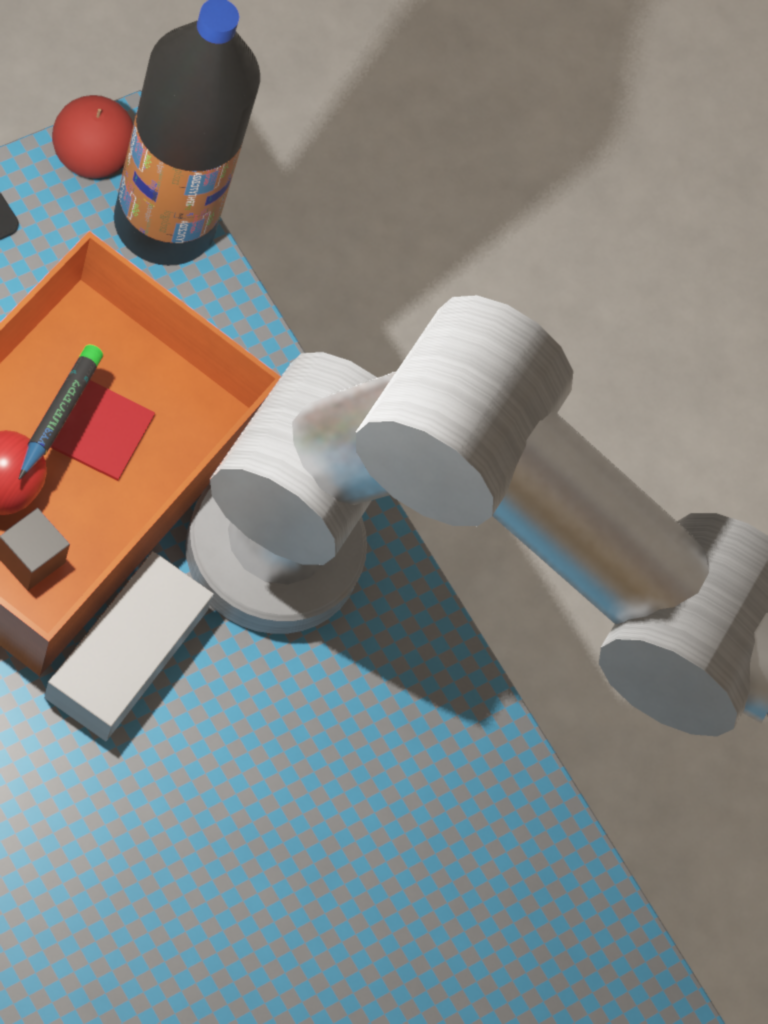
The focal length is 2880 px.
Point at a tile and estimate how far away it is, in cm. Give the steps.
Location: (103, 430)
Endpoints: (71, 412), (135, 448)
Span in the image = sqrt((135 - 71)**2 + (448 - 412)**2) = 73 px
Actual span ~ 6.0 cm
Depth = focal length * actual span / span in the image = 2880 * 6.0 / 73 = 236.7 cm
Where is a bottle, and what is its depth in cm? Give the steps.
Location: (186, 137)
Endpoints: (135, 118), (241, 144)
Span in the image = sqrt((241 - 135)**2 + (144 - 118)**2) = 109 px
Actual span ~ 8.6 cm
Depth = focal length * actual span / span in the image = 2880 * 8.6 / 109 = 227.2 cm
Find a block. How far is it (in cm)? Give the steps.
Location: (33, 549)
Endpoints: (7, 568), (57, 530)
Span in the image = sqrt((57 - 7)**2 + (568 - 530)**2) = 63 px
Actual span ~ 5.2 cm
Depth = focal length * actual span / span in the image = 2880 * 5.2 / 63 = 237.7 cm
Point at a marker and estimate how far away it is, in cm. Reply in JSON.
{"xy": [61, 406], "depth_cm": 226.7}
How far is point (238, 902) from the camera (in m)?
2.208
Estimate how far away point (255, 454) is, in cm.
211.5
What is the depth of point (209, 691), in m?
2.274
